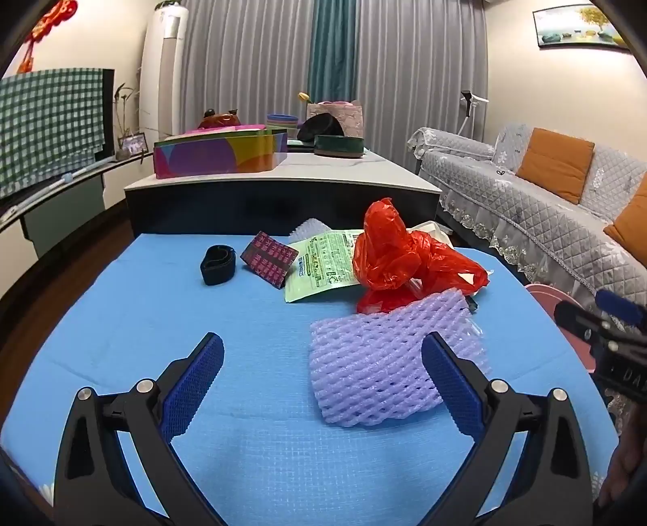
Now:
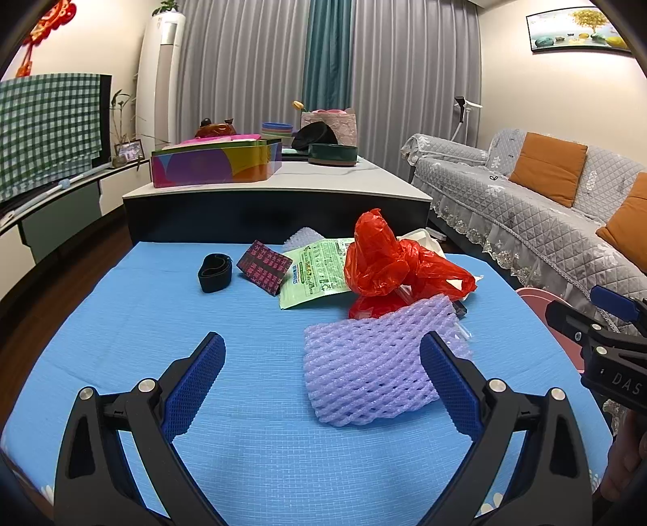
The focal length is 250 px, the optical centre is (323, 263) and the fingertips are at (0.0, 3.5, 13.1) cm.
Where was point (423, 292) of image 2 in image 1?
[435, 286]
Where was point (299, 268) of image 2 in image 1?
[305, 260]
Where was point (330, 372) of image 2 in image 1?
[338, 370]
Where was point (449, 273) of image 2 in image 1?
[461, 266]
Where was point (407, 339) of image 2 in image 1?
[419, 335]
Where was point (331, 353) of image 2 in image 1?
[339, 350]
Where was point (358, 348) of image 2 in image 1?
[368, 345]
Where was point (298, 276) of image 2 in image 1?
[304, 268]
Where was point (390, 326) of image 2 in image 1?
[401, 322]
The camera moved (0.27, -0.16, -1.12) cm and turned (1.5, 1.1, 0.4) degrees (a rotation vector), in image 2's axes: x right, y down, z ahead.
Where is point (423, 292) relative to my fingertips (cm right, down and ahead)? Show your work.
Match in image 1: (435, 286)
Lens distortion: small
Without the rotation = (435, 286) rotated by (-1.5, -1.1, -0.4) degrees = (430, 292)
Disparity in x = 430 − 423 = 7 px, too small to triangulate
Estimated depth ≈ 23.8 cm
Right of the camera ≈ 10.2 cm
Down from the camera ≈ 2.9 cm
From the fingertips = (right, down, depth) − fingertips = (10.2, 2.9, 23.8) − (0.0, 3.5, 13.1) = (10.2, -0.6, 10.7) cm
Is that point where the fingertips would close? no
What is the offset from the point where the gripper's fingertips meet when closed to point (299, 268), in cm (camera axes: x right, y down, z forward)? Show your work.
Match in image 1: (305, 260)
Lens distortion: small
Without the rotation = (305, 260) rotated by (-1.5, -1.1, -0.4) degrees = (300, 267)
Disparity in x = 300 − 299 = 1 px, too small to triangulate
Estimated depth ≈ 32.1 cm
Right of the camera = (x − centre x) × depth ÷ focal length = (299 − 323) × 32.1 ÷ 250 = -3.1 cm
Down from the camera = (y − centre y) × depth ÷ focal length = (268 − 263) × 32.1 ÷ 250 = 0.6 cm
From the fingertips = (right, down, depth) − fingertips = (-3.1, 0.6, 32.1) − (0.0, 3.5, 13.1) = (-3.1, -2.9, 19.0) cm
Is that point where the fingertips would close? no
